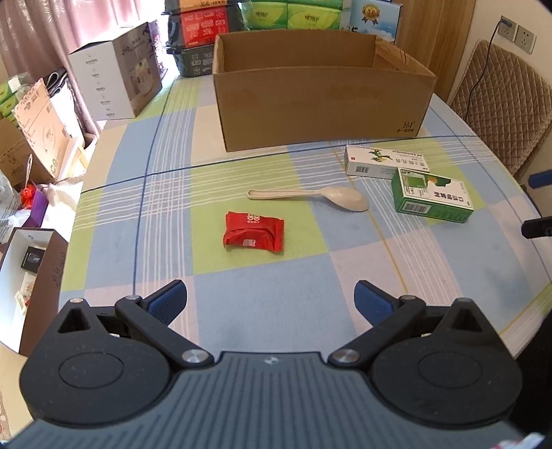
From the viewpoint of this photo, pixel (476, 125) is 28.0 inches away.
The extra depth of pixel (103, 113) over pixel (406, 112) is 3.4 inches.
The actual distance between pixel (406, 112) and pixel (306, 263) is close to 11.6 inches.
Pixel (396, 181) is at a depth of 12.3 inches.
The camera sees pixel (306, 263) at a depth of 10.6 inches.
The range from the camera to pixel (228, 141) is 14.1 inches.
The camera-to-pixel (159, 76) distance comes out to 19.3 inches.
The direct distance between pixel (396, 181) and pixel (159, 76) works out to 21.3 inches.
